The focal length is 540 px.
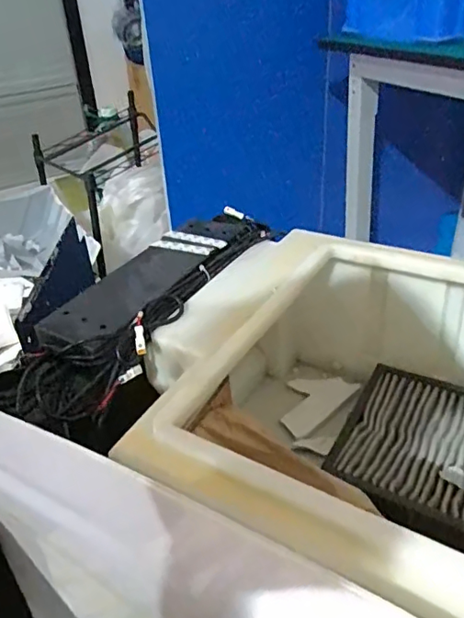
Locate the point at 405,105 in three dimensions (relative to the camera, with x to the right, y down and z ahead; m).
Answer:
(0.354, -0.417, 1.082)

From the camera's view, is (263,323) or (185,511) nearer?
(185,511)

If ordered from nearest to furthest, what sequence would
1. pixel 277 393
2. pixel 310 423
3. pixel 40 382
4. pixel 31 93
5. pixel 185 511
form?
pixel 185 511, pixel 40 382, pixel 310 423, pixel 277 393, pixel 31 93

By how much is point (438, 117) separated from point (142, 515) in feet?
3.609

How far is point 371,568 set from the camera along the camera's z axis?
31.4 centimetres

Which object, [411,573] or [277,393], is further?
[277,393]

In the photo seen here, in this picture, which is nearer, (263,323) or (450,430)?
(263,323)

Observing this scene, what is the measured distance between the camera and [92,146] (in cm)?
153.0

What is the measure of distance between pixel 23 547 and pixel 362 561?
0.328 metres

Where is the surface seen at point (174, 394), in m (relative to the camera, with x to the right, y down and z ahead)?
(-0.047, 0.068, 0.435)

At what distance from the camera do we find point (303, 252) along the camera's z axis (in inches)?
24.35

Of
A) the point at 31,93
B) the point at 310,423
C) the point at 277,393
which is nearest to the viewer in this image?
the point at 310,423

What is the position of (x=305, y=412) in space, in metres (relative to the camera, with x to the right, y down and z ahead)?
(0.091, 0.129, 0.691)

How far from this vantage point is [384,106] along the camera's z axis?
3.523ft

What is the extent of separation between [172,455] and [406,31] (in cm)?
81.0

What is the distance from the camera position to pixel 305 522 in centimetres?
34.1

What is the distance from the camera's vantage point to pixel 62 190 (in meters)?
1.455

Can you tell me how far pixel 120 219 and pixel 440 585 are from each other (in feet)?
4.090

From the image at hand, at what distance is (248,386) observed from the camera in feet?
2.497

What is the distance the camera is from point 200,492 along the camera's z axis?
36.8 cm

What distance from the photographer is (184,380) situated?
17.64 inches

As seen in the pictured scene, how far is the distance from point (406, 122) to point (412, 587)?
104.5 centimetres

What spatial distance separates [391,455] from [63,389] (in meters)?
0.341
